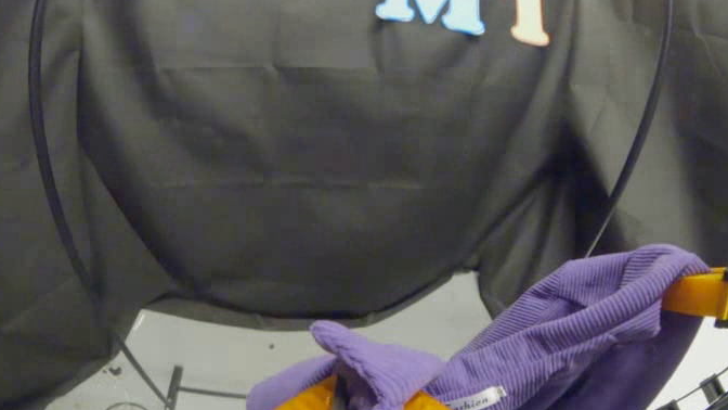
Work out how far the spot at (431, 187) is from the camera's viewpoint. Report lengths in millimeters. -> The spot at (431, 187) is at a depth of 1196 mm.
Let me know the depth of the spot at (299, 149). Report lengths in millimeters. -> In camera coordinates, the spot at (299, 149) has a depth of 1032 mm.
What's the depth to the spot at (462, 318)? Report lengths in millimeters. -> The range from the camera to the spot at (462, 318) is 1429 mm.
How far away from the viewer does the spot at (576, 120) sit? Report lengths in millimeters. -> From the viewpoint of this photo, the spot at (576, 120) is 1056 mm away.
